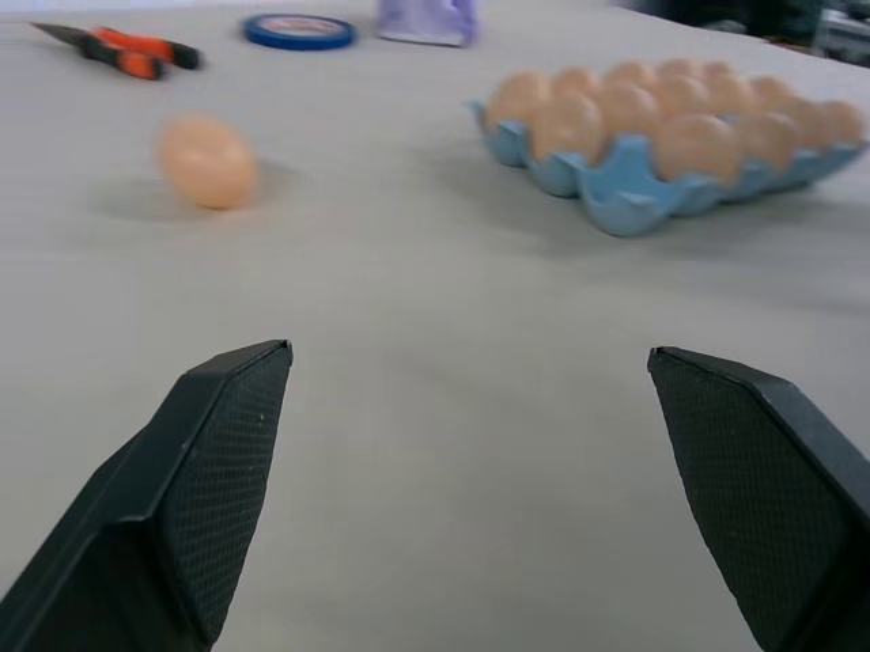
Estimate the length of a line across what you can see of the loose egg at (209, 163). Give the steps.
True size ≈ 4.8 cm
Edge pixels: (162, 134), (253, 190)
Size in pixels = √((253 − 162)² + (190 − 134)²) = 107 px
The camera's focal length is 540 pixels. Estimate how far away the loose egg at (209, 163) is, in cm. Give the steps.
Depth = focal length × true size / size in pixels = 540 × 4.8 / 107 = 24.2 cm
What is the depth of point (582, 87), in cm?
30.5
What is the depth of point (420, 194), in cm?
28.6
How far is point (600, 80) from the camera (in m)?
0.31
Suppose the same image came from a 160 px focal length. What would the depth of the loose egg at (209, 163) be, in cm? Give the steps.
Depth = focal length × true size / size in pixels = 160 × 4.8 / 107 = 7.2 cm
